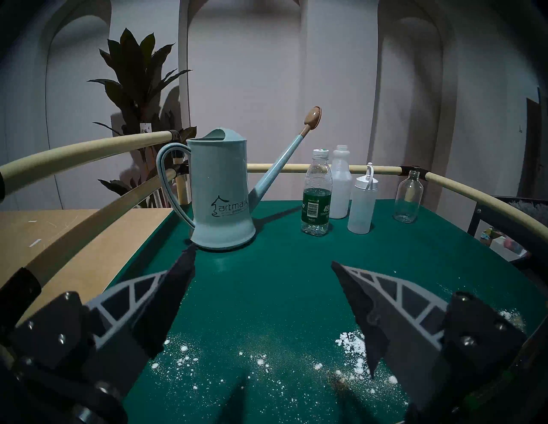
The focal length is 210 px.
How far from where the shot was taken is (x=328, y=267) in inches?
14.25

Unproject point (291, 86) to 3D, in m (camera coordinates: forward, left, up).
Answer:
(1.422, -0.153, 0.892)

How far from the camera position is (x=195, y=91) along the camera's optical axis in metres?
1.39

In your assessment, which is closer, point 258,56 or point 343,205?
point 343,205

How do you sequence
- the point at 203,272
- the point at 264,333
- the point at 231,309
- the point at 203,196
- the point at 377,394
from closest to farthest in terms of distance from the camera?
1. the point at 377,394
2. the point at 264,333
3. the point at 231,309
4. the point at 203,272
5. the point at 203,196

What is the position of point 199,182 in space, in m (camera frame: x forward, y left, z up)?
(0.366, 0.125, 0.050)

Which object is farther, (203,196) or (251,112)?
(251,112)

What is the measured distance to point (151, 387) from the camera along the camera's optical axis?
16.9cm

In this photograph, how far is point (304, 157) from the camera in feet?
4.75

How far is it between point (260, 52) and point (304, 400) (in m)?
1.73

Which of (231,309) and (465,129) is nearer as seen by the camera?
(231,309)

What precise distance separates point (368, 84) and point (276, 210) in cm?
127.9

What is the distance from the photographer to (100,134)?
1389 millimetres

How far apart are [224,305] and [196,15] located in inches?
71.22

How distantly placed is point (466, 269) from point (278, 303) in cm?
37.7

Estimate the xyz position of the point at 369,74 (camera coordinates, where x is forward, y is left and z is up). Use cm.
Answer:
(126.8, -66.9, 92.1)

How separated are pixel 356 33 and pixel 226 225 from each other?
5.132ft

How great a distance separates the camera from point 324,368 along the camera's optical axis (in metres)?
0.20

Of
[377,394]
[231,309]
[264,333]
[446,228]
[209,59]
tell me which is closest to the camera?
[377,394]

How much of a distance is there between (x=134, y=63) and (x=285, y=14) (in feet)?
3.53

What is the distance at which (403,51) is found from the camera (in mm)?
1386

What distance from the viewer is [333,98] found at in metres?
1.31

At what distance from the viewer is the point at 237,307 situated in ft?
0.91
